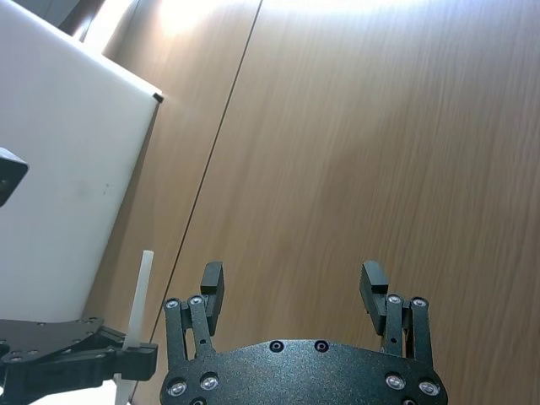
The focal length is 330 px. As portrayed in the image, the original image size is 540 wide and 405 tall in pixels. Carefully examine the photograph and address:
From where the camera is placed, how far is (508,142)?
31.7 cm

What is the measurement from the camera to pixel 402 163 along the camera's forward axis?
1.264 ft

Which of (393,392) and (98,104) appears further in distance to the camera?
(98,104)

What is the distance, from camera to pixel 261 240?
20.00 inches

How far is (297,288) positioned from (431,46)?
34.6 centimetres

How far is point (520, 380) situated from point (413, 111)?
11.15 inches

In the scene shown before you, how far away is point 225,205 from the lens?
59.7 centimetres

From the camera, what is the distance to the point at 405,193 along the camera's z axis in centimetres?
37.3

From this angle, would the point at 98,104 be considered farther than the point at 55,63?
Yes

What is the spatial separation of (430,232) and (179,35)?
0.97 meters

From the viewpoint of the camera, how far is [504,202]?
30.5 centimetres

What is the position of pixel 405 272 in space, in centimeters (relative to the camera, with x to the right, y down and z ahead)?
(14.2, 7.4, 34.8)

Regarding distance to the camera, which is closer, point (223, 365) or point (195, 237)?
point (223, 365)

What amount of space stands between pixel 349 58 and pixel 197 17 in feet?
2.14

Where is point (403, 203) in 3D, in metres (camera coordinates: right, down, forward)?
(0.149, 0.002, 0.370)

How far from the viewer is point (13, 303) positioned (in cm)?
77.1

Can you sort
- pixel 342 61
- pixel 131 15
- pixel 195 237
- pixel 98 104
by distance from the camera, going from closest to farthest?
pixel 342 61 < pixel 195 237 < pixel 98 104 < pixel 131 15

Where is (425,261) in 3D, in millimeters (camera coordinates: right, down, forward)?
(158, 60, 337)

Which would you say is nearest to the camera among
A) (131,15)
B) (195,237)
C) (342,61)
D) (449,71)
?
(449,71)

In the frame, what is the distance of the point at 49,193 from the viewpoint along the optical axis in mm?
798

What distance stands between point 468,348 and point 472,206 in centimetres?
13.1

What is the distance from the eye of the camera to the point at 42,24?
2.489ft

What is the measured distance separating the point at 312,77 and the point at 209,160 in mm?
267
